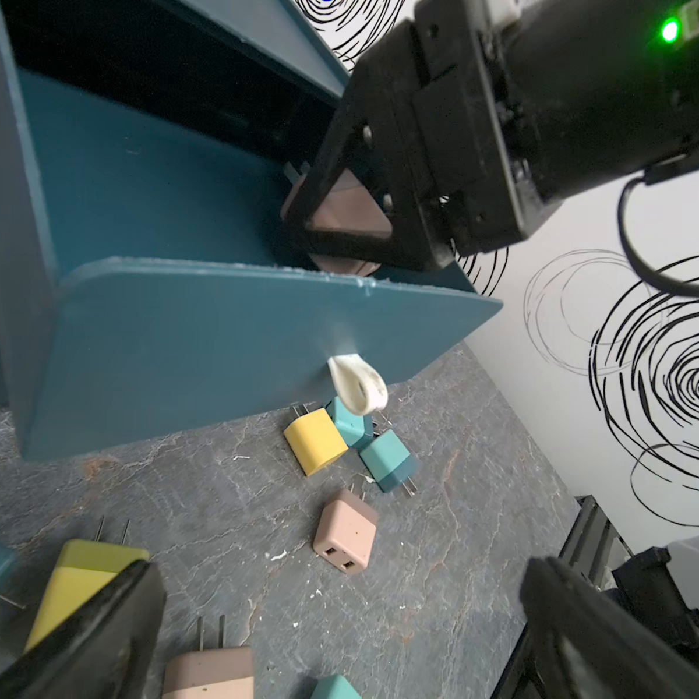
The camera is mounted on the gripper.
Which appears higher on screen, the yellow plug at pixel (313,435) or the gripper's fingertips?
the yellow plug at pixel (313,435)
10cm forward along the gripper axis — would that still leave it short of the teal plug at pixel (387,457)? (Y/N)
Y
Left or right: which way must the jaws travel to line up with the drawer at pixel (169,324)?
left
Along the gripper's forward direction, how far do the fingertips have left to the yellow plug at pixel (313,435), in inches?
8.1in
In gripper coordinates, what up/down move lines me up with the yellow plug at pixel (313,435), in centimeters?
12.0cm down
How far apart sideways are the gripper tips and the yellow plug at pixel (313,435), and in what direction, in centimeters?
2.5cm to the left
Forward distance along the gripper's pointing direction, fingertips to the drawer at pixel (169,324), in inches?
0.3in
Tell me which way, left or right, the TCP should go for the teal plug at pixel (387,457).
right
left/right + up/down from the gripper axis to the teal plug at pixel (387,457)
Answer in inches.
1.7in to the right, 6.5in down
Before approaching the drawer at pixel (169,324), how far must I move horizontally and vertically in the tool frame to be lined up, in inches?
1.3in to the left, 2.3in up
